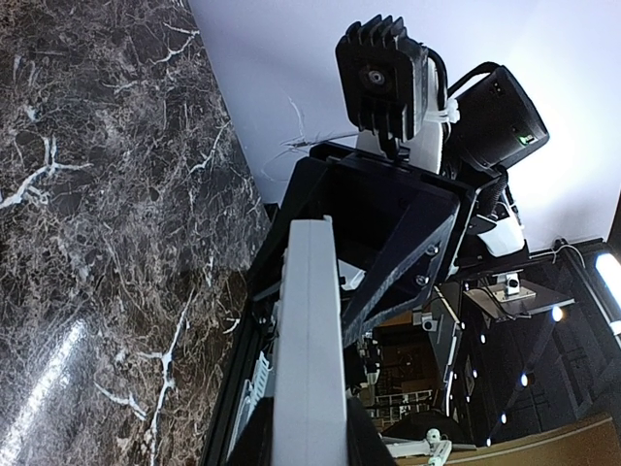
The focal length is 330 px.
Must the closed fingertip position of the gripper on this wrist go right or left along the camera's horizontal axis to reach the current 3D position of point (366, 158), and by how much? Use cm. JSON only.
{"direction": "right", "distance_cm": 3.4}

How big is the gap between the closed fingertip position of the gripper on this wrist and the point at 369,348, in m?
4.197

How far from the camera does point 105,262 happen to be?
257 millimetres

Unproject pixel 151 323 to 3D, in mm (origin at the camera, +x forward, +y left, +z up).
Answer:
(302, 151, -89)

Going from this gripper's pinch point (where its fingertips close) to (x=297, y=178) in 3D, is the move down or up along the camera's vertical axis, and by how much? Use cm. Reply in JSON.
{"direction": "up", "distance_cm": 8.4}

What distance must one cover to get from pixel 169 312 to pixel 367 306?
0.270m

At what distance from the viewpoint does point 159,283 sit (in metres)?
0.327

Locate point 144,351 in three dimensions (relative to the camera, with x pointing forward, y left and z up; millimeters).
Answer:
(283, 152, -113)

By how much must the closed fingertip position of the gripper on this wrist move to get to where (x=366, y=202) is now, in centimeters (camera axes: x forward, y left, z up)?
(8.8, -3.3, 7.1)

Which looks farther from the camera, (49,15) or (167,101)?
(167,101)

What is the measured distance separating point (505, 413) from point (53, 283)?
5.822m

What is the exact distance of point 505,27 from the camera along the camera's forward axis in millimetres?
470

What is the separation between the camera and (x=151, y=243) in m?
0.327

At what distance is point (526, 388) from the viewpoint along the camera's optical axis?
3.695 meters

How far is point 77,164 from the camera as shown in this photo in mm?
236

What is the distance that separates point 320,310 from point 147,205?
0.284 meters

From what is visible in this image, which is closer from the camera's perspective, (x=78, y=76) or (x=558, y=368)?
(x=78, y=76)

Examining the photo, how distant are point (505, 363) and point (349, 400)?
558.8 cm

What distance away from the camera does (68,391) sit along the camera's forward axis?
188 mm

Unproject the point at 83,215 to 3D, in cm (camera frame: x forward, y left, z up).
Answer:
(24.0, 18.5, 1.6)

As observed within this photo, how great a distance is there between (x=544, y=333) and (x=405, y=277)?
186.90 inches

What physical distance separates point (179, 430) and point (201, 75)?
0.503 m

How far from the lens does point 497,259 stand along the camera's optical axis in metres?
0.445

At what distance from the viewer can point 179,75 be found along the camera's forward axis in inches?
16.35

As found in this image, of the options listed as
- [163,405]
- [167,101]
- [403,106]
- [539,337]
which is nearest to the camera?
[403,106]

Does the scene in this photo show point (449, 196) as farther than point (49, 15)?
No

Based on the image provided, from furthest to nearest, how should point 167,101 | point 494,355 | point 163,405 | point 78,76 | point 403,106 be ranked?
point 494,355, point 167,101, point 163,405, point 78,76, point 403,106
